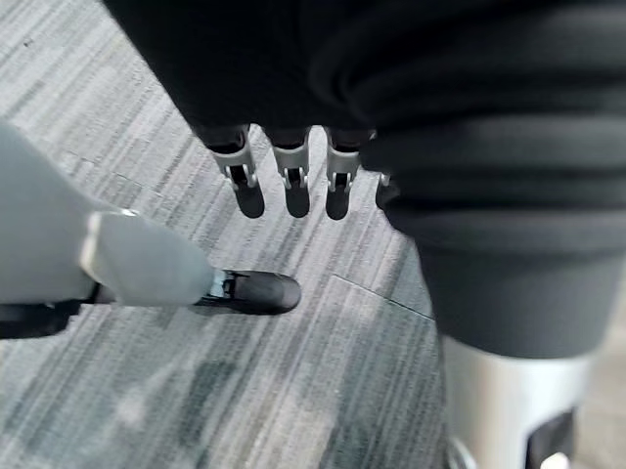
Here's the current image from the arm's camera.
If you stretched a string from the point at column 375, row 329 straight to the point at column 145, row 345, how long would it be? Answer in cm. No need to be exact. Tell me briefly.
Roughly 37 cm in a straight line.

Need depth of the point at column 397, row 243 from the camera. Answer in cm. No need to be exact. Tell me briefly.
That's 53 cm.

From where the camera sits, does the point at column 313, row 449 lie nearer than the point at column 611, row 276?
No

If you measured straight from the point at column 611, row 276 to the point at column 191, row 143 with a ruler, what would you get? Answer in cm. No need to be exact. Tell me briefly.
Just about 60 cm.

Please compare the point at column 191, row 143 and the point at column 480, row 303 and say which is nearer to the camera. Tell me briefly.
That would be the point at column 480, row 303.

